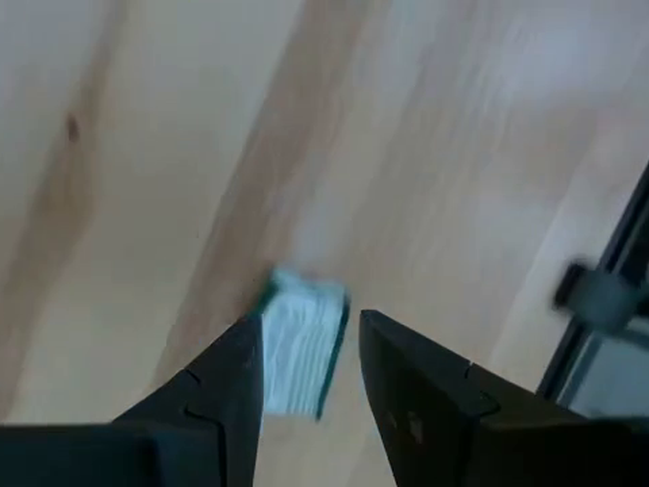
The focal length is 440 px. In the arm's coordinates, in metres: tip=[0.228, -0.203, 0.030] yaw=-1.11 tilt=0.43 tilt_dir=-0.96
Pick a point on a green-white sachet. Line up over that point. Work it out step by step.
Green-white sachet: pixel (304, 342)
Spot straight below the gripper: (239, 268)
Gap right in the picture ~ 0.023 m
Gap up in the picture ~ -0.032 m
Picture right, in the arm's axes = (cos(yaw), sin(yaw)) = (cos(-1.11), sin(-1.11)) = (0.445, -0.896)
Picture up, in the arm's axes = (-sin(yaw), cos(yaw)) = (0.896, 0.445)
Move = gap right * picture right + gap up * picture up = 0.023 * (0.445, -0.896) + (-0.032) * (0.896, 0.445) = (-0.018, -0.035) m
New position = tip + move = (0.228, -0.203) + (-0.018, -0.035) = (0.210, -0.238) m
Distance to move = sqrt((-0.018)**2 + (-0.035)**2) = 0.039 m
Lined up to begin with (within 0.02 m)? 0.039 >= 0.02, so no
